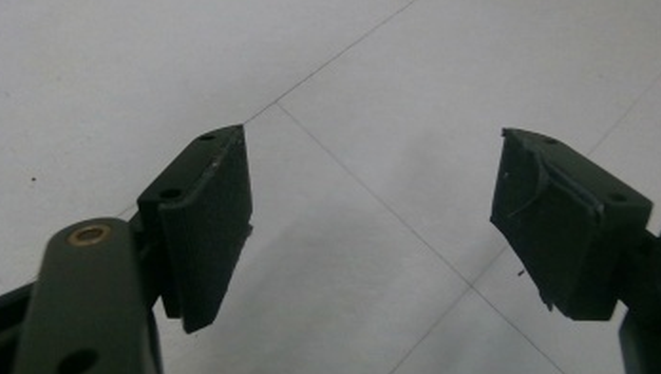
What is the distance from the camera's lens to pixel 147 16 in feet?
0.571

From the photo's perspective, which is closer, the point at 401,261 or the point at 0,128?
the point at 401,261

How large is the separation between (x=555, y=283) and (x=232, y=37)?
0.146 m

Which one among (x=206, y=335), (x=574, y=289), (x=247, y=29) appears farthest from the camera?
(x=247, y=29)

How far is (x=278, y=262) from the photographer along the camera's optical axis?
129 millimetres

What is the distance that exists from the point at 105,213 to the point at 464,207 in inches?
4.66

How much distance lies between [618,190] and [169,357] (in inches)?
4.68

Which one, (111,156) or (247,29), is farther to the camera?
(247,29)

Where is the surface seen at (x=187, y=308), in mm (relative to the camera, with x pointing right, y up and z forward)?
(-29, -24, 83)

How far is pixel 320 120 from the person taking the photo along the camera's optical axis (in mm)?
152

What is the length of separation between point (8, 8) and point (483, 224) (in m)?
0.207

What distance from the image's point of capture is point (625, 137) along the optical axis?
148mm

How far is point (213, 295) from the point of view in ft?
0.289

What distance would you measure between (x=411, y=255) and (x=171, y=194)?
78mm

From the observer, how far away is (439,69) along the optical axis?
0.161 meters

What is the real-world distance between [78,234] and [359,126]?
0.098 m

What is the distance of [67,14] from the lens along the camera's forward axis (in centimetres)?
17.5

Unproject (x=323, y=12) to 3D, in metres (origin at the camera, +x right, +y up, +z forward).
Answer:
(-0.003, 0.073, 0.174)

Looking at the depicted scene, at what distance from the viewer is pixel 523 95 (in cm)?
15.6

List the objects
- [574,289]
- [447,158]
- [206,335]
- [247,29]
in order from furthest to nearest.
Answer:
[247,29] > [447,158] > [206,335] > [574,289]

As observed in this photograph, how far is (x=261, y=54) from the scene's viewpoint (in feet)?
0.542

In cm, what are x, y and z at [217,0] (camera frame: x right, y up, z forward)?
(-4.8, 7.9, 17.7)

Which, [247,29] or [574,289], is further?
[247,29]
